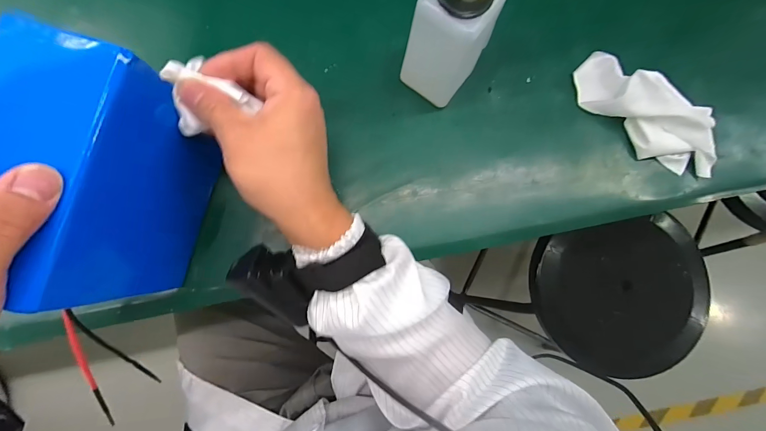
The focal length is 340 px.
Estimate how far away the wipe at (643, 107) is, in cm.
31.8
